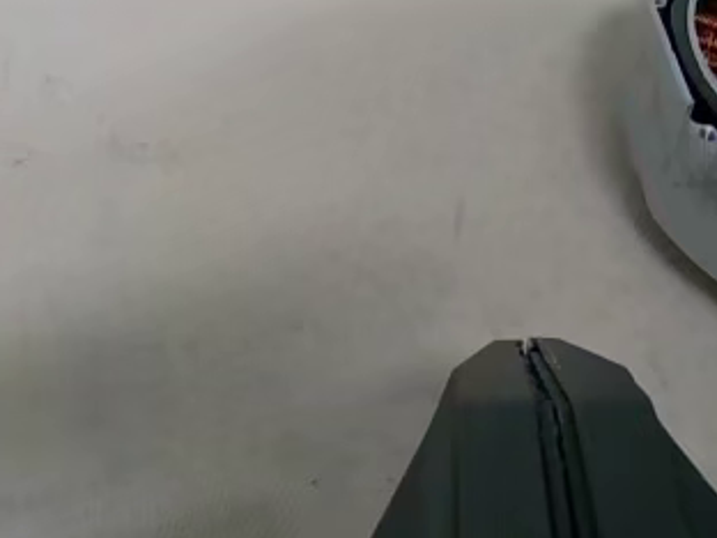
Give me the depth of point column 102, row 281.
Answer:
13.9 centimetres
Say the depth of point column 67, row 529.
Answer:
11.4 centimetres
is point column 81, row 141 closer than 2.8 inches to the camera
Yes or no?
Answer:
no
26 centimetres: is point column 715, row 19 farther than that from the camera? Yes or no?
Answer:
no
